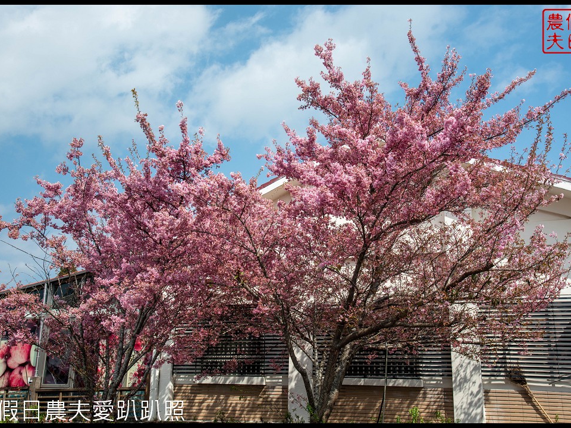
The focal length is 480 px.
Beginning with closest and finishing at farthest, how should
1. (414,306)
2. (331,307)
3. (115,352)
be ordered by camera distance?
(414,306), (331,307), (115,352)

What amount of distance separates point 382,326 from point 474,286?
1432 millimetres

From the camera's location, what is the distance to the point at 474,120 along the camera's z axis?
6640 millimetres

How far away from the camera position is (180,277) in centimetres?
755

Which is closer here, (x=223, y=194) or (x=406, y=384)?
(x=223, y=194)

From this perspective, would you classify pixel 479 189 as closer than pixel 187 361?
Yes

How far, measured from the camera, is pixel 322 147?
8.11 m

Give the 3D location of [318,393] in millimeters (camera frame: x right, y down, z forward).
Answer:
(542, 2942, 7845)

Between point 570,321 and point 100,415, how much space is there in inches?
356

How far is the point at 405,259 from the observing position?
7366 mm

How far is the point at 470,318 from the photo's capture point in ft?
23.2

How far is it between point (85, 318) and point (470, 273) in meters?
6.97

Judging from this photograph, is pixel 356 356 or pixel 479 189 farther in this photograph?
pixel 356 356

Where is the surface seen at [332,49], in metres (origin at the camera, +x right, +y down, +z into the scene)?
(0.77, -2.72, 7.88)

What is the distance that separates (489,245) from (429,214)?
907mm

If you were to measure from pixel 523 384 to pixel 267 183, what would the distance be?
6871 millimetres

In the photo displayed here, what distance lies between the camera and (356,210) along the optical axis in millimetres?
6624

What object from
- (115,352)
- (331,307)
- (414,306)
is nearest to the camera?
(414,306)

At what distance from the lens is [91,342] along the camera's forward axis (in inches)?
367

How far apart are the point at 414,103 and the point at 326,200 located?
2.83m

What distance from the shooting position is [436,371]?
986 cm

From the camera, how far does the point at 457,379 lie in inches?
376

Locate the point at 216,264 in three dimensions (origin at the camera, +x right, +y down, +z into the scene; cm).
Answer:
(-108, 78, 747)
